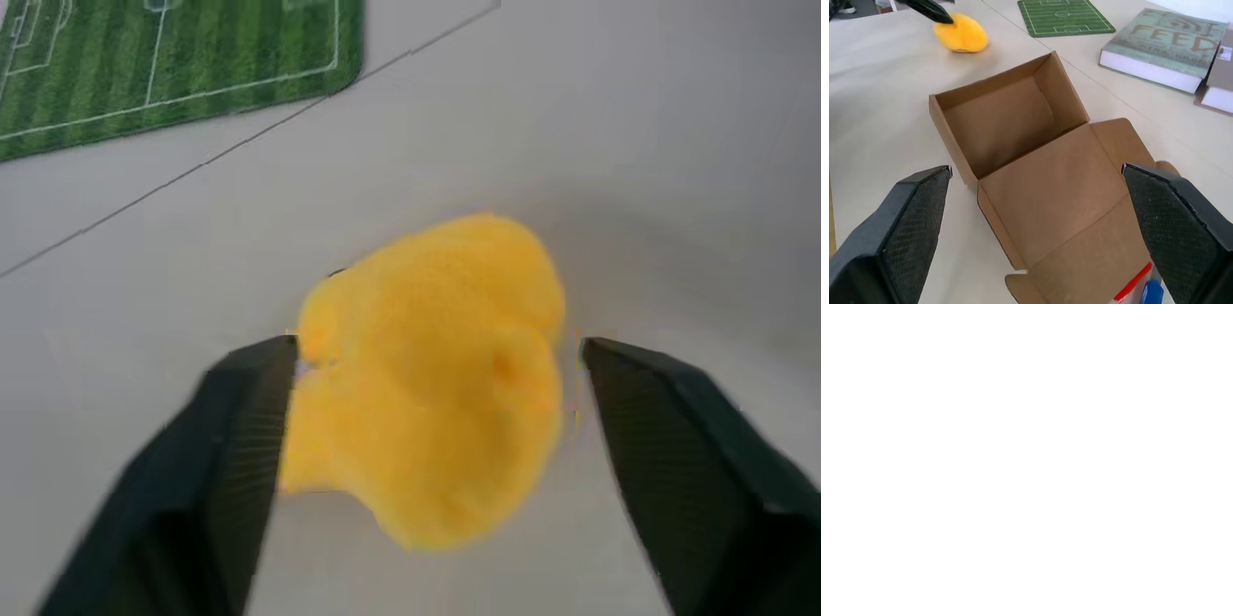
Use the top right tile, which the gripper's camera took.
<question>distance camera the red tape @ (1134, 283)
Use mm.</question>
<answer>Roughly 204 mm</answer>
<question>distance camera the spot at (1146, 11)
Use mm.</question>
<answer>Roughly 556 mm</answer>
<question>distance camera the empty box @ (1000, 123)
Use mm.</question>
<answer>Roughly 292 mm</answer>
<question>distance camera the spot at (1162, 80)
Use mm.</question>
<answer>Roughly 407 mm</answer>
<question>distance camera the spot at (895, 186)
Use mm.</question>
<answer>Roughly 74 mm</answer>
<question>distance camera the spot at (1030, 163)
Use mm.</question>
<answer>Roughly 232 mm</answer>
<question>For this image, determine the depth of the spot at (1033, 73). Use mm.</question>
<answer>Roughly 311 mm</answer>
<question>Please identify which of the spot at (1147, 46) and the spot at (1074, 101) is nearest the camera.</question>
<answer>The spot at (1074, 101)</answer>
